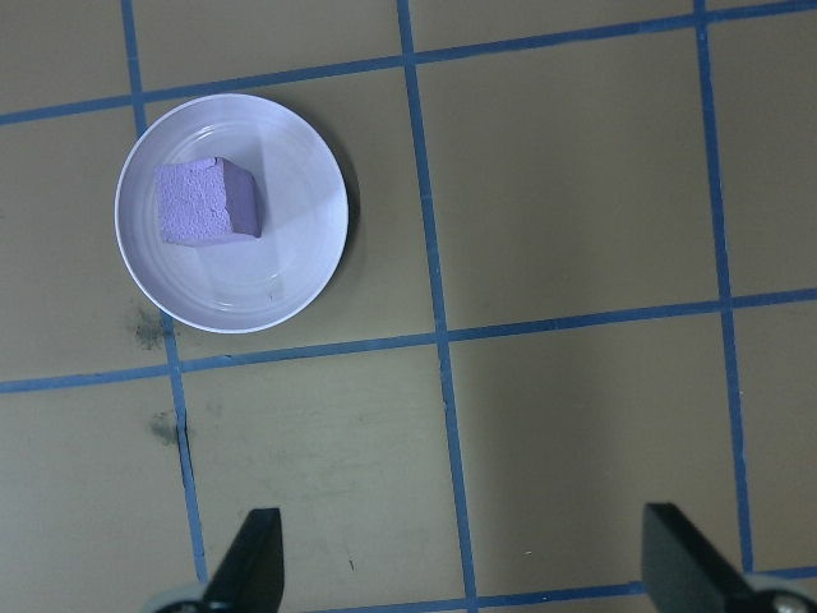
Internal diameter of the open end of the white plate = 18.9 centimeters
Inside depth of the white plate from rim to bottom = 2.2 centimeters
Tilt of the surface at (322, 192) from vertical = 66°
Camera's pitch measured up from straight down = 5°
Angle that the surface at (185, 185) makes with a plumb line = 88°
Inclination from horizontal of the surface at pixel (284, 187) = 3°
